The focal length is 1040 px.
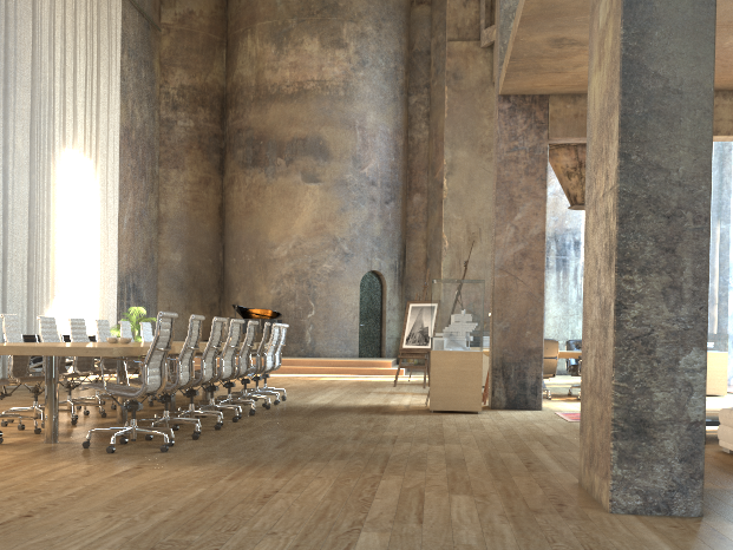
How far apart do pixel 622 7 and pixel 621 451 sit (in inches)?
86.1

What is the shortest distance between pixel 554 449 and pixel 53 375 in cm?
396

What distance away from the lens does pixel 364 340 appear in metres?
27.2

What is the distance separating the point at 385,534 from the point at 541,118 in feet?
30.6

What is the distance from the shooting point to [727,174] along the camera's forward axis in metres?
30.3

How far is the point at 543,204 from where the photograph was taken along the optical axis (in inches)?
511

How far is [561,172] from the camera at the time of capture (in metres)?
22.2

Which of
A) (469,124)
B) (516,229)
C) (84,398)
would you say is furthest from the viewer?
(469,124)

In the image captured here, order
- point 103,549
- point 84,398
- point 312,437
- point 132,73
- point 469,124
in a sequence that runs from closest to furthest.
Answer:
point 103,549, point 312,437, point 84,398, point 469,124, point 132,73

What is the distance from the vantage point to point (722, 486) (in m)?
6.29

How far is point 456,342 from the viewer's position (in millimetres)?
25572

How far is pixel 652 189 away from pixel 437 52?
23.6 metres

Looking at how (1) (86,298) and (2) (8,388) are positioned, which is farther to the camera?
(1) (86,298)

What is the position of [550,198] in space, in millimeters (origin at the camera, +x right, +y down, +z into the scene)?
(4533, -1852, 26409)

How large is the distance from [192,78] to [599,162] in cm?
2327

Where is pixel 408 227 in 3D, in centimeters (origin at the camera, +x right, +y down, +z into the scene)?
(113, -127, 2851)

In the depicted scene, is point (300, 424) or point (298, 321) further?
point (298, 321)

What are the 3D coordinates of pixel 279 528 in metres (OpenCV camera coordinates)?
(-0.39, 1.13, 4.53)

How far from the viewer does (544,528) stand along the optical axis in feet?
15.5

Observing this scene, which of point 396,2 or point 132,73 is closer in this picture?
point 132,73

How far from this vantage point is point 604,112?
575 cm

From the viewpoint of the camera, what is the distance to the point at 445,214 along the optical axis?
65.7 ft

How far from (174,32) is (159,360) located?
21.4 m
